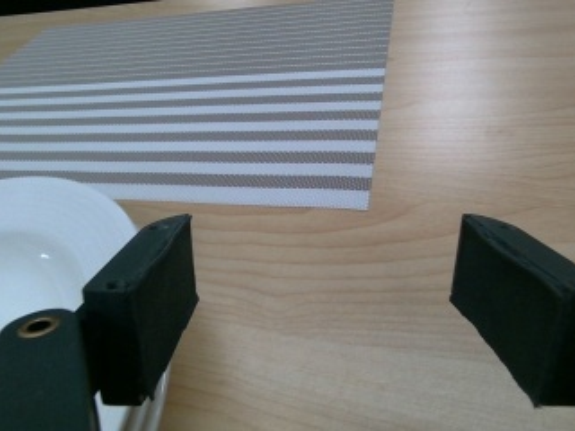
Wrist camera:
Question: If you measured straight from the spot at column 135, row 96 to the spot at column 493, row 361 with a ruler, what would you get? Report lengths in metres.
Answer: ~0.34m

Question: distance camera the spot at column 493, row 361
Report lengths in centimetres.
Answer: Around 16cm.

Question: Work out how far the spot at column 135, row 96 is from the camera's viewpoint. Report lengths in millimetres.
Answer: About 351mm from the camera.

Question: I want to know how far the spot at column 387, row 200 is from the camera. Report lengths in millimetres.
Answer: 220mm or so.

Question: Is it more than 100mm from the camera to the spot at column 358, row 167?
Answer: Yes

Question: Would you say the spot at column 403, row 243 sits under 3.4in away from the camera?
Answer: No

